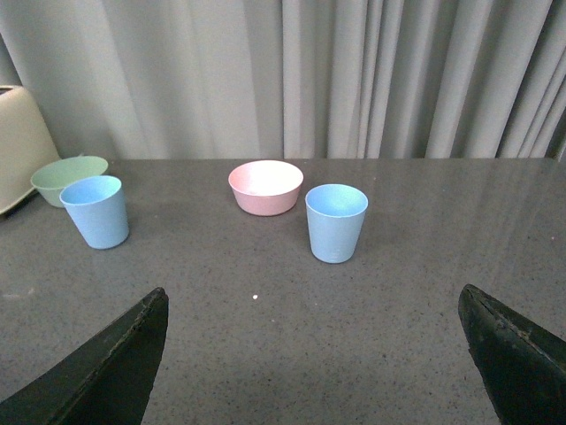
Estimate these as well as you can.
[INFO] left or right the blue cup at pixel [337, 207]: Right
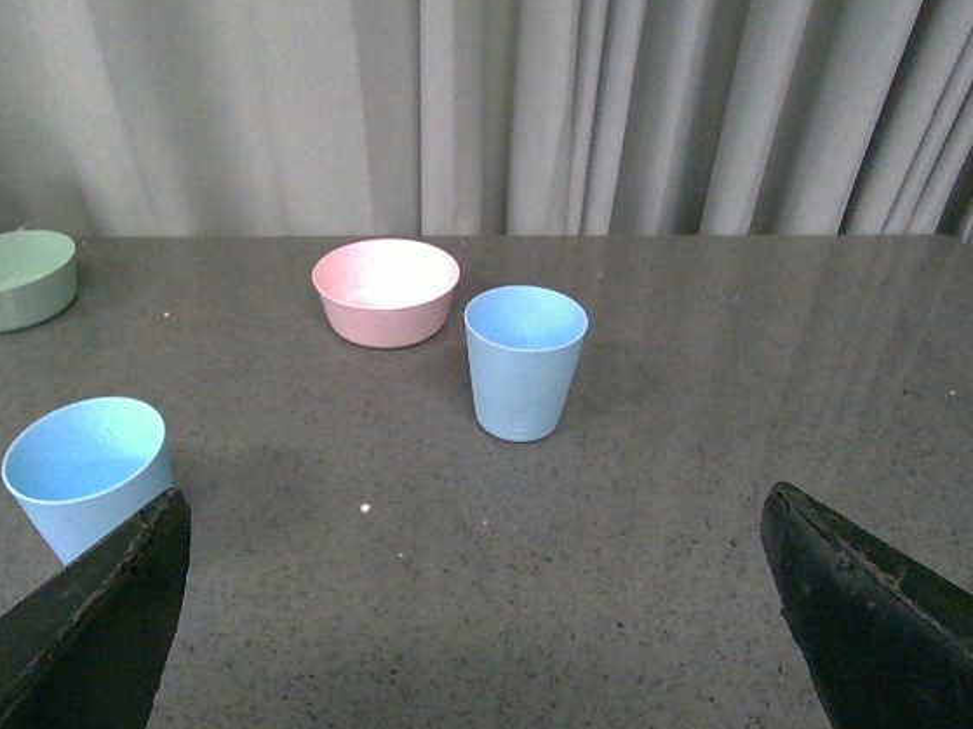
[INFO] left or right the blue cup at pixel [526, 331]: Right
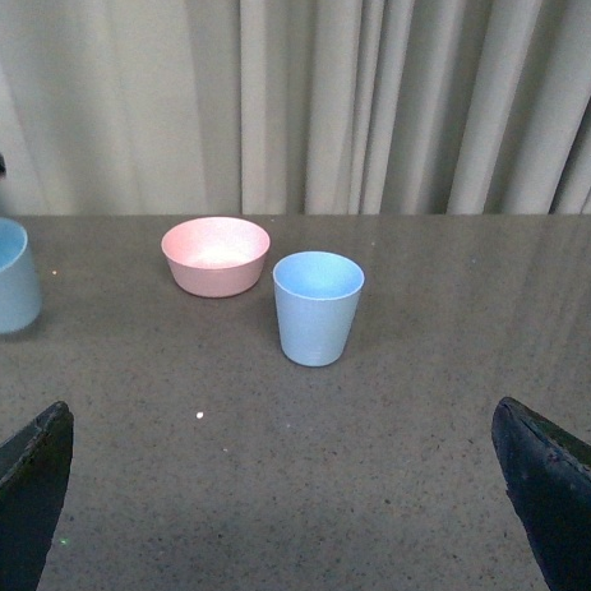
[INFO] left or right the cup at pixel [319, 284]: Right
